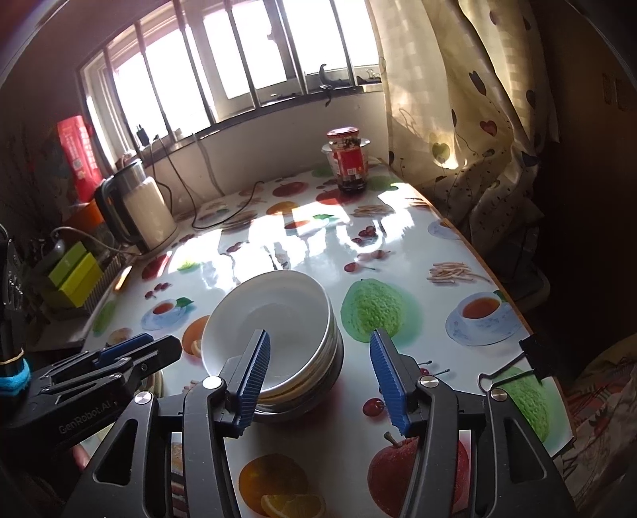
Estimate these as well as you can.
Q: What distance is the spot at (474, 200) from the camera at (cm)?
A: 48.5 cm
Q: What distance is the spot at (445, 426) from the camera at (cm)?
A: 5.2 cm
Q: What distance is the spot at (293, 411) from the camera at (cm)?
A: 16.4 cm
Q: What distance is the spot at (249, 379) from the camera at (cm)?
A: 8.3 cm
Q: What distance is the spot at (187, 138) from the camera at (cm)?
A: 58.3 cm
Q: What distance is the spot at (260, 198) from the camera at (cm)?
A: 60.3 cm
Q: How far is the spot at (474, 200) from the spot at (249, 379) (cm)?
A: 60.6 cm
